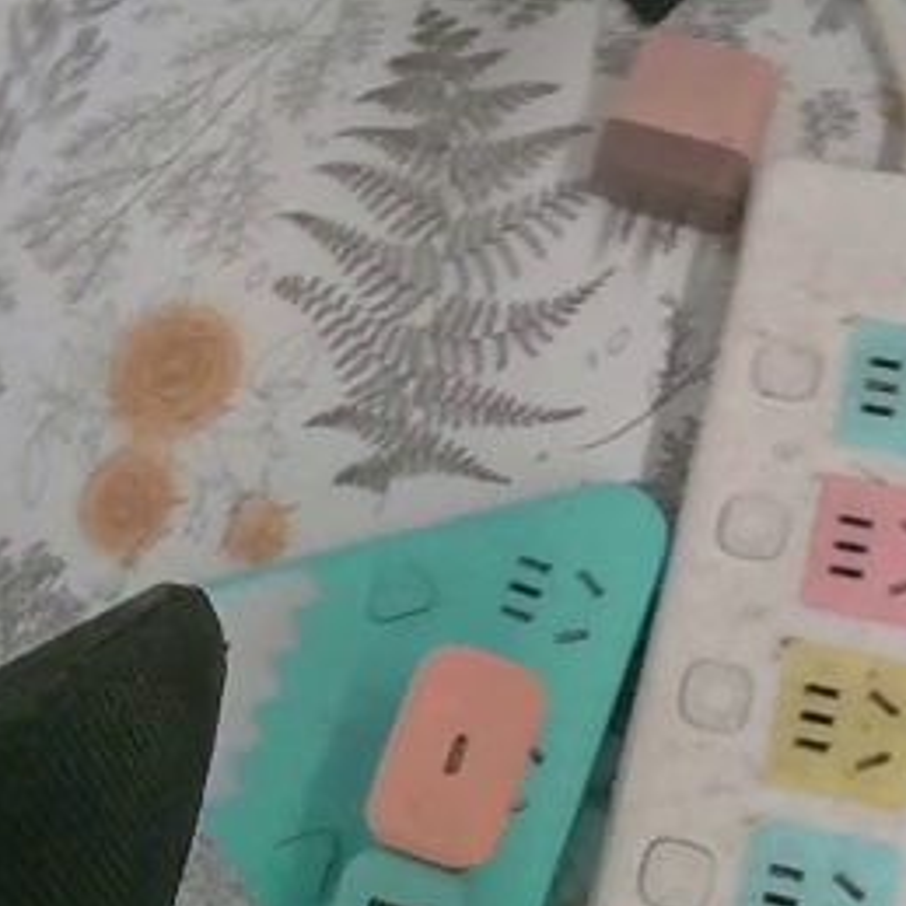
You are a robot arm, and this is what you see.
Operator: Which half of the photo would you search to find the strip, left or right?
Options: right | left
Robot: right
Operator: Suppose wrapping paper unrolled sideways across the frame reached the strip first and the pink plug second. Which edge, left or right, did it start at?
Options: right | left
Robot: right
